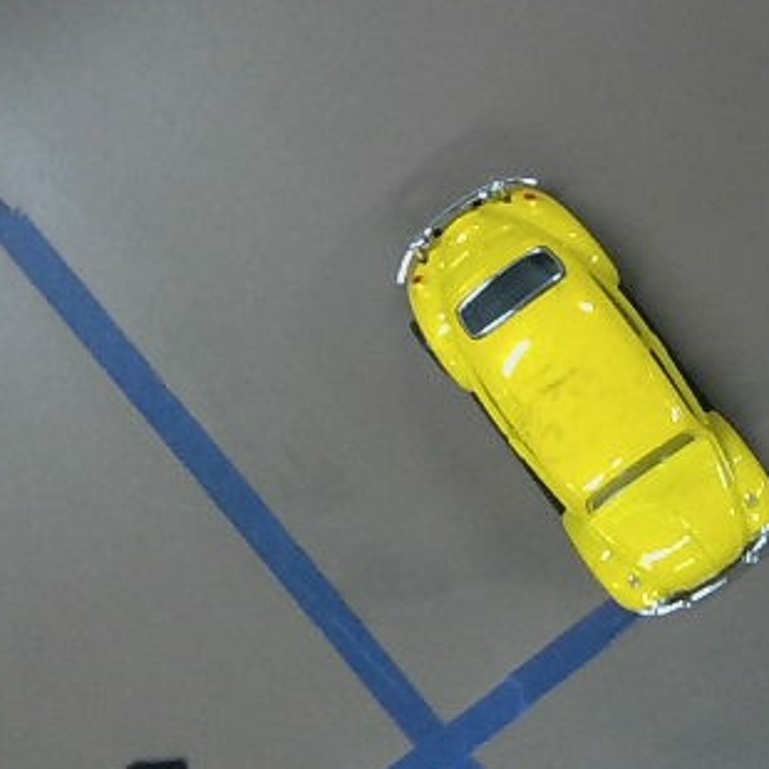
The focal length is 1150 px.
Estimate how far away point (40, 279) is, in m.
0.293
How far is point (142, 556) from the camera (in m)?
0.301
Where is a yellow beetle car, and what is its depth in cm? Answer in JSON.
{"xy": [668, 502], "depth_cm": 26.8}
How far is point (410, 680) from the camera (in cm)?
30.4
